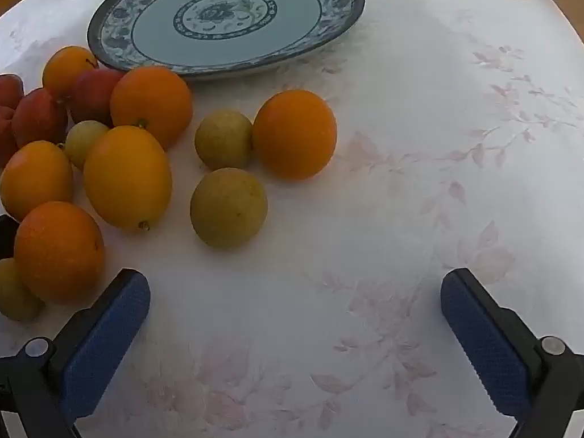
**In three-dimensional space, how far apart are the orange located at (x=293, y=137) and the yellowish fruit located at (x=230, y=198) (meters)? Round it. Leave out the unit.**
0.03

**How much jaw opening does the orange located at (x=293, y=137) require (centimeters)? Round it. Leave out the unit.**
3

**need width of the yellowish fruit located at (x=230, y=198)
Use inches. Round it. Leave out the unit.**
1

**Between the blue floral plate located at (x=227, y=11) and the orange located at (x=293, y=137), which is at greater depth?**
blue floral plate

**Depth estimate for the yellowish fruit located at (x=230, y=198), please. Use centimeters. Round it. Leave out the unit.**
11

